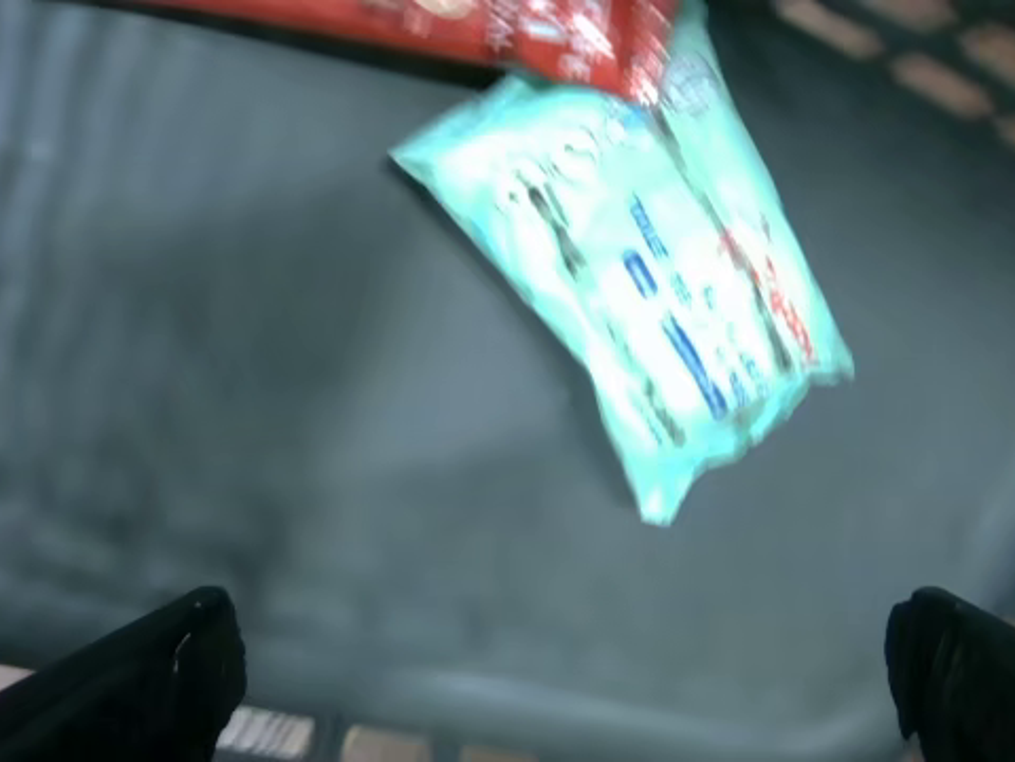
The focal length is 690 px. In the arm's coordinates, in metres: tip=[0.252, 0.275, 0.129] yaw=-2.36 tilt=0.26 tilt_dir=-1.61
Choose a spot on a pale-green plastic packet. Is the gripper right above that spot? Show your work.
Pale-green plastic packet: at (612, 197)
Going straight down, the gripper lands at: (497, 391)
Gap right in the image ≈ 0.026 m
Gap up in the image ≈ 0.056 m
Image right, in the arm's axes = (cos(yaw), sin(yaw)) = (cos(-2.36), sin(-2.36)) = (-0.710, -0.704)
Image up, in the arm's axes = (-sin(yaw), cos(yaw)) = (0.704, -0.710)
Move = gap right × image right + gap up × image up = 0.026 × (-0.710, -0.704) + 0.056 × (0.704, -0.710) = (0.021, -0.058) m
Target = tip + move = (0.252, 0.275) + (0.021, -0.058) = (0.273, 0.217) m
Distance to move = √(0.021² + (-0.058)²) = 0.062 m
Lined up (within 0.02 m)? 0.062 ≥ 0.02, so no
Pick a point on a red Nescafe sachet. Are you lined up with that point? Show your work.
Red Nescafe sachet: at (580, 41)
Going straight down, the gripper lands at: (497, 391)
Gap right in the image ≈ 0.017 m
Gap up in the image ≈ 0.089 m
Image right, in the arm's axes = (cos(yaw), sin(yaw)) = (cos(-2.36), sin(-2.36)) = (-0.710, -0.704)
Image up, in the arm's axes = (-sin(yaw), cos(yaw)) = (0.704, -0.710)
Move = gap right × image right + gap up × image up = 0.017 × (-0.710, -0.704) + 0.089 × (0.704, -0.710) = (0.051, -0.075) m
Target = tip + move = (0.252, 0.275) + (0.051, -0.075) = (0.303, 0.200) m
Distance to move = √(0.051² + (-0.075)²) = 0.091 m
Lined up (within 0.02 m)? 0.091 ≥ 0.02, so no
